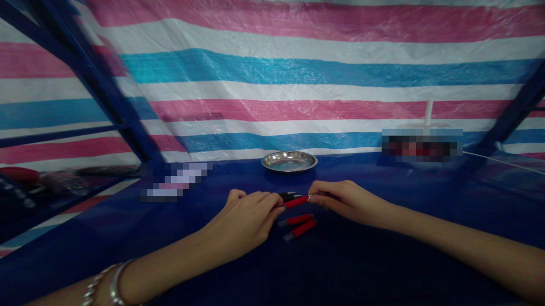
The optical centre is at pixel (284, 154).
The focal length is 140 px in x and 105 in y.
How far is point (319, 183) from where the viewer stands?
0.19m

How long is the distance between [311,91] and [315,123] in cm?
11.9

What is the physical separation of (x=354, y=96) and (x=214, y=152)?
510 millimetres

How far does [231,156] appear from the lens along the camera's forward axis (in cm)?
49.5

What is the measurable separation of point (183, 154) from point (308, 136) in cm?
41.5

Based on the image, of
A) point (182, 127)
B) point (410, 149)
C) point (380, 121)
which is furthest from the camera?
point (410, 149)

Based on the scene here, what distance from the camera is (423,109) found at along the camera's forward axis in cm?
46.7

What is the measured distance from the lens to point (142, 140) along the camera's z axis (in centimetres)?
40.3

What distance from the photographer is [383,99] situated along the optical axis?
44.3 cm

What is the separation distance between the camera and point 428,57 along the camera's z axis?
395 mm

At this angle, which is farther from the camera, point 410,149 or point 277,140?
point 410,149

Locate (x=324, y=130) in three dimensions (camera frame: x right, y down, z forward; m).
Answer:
(0.131, -0.107, 0.456)

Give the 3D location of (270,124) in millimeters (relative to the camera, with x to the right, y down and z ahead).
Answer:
(-40, -116, 404)

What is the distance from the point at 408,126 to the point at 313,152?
0.33 m

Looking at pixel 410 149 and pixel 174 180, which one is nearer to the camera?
pixel 174 180

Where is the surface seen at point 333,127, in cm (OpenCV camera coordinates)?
(16.2, -12.0, 45.4)

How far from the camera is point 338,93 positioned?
0.41 metres

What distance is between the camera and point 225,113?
402 mm

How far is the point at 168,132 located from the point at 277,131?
0.32 meters

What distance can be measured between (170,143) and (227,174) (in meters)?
0.22

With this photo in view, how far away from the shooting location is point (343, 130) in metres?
0.47

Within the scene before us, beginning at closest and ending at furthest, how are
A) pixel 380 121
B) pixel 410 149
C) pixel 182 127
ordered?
pixel 182 127 → pixel 380 121 → pixel 410 149

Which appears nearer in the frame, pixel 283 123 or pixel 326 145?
pixel 283 123
